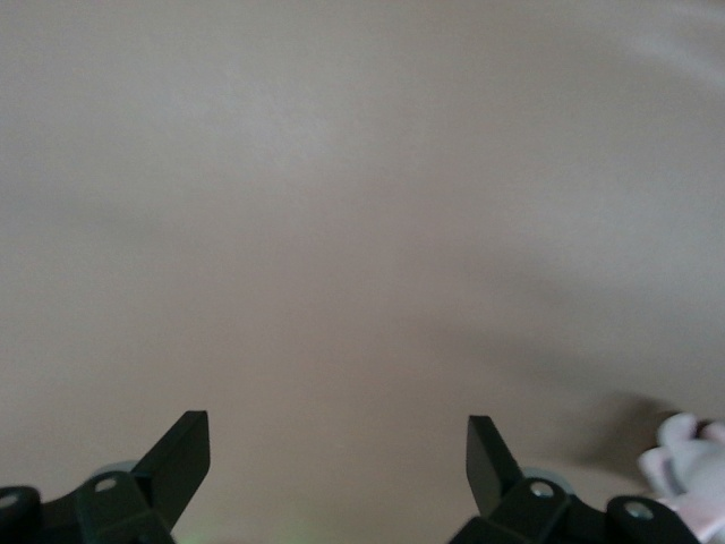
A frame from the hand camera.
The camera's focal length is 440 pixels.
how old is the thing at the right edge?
The photo can't show its age, so I can't tell.
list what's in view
Two black gripper fingers with screws, a pale pink-and-white plush toy partly cut off at the right, and a plain light surface.
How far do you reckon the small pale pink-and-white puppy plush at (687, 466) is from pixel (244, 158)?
25.7 inches
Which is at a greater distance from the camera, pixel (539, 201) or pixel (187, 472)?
pixel (539, 201)
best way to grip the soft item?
Light squeeze, around its body.
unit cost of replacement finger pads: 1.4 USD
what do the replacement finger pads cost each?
They cost 1.4 USD each.
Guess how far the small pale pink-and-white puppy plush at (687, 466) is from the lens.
20.6 inches
